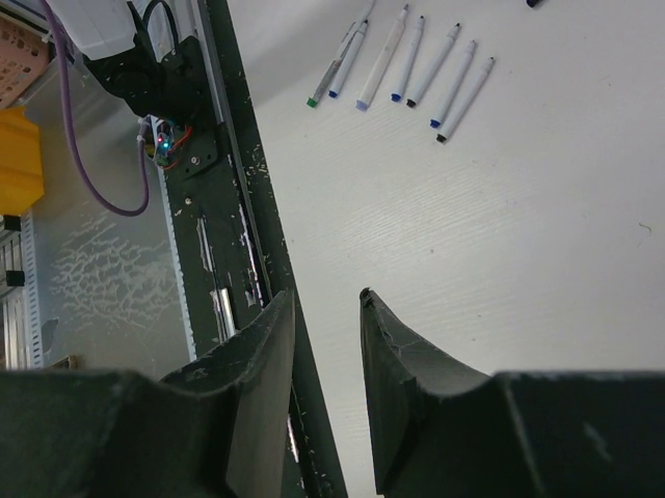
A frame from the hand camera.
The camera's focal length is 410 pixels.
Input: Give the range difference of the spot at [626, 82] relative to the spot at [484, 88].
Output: Approximately -52mm.
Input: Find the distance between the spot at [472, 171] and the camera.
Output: Approximately 359mm.
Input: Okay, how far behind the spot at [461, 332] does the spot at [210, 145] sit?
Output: Approximately 158mm.
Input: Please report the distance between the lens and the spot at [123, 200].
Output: Approximately 599mm.
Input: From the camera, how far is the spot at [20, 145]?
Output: Approximately 694mm.
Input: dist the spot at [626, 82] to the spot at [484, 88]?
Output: Approximately 105mm.
